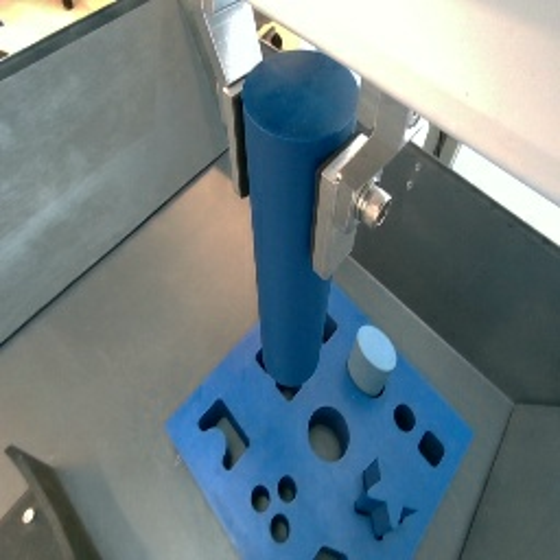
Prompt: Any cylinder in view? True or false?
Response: True.

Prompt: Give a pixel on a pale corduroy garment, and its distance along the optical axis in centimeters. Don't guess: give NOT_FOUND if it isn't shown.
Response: NOT_FOUND

